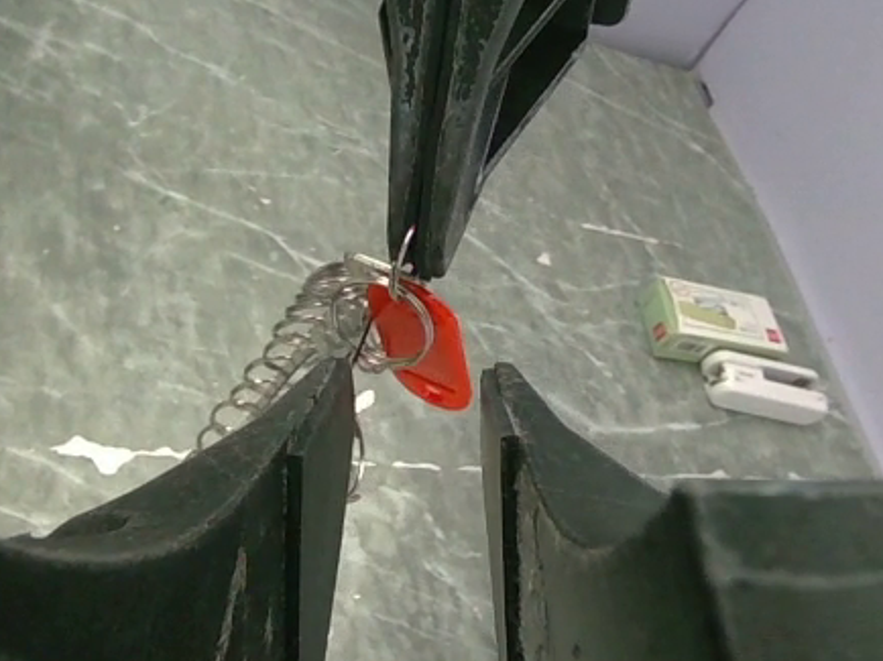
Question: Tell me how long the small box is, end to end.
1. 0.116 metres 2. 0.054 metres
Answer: 1

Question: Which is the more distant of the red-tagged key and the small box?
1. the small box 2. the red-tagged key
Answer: 1

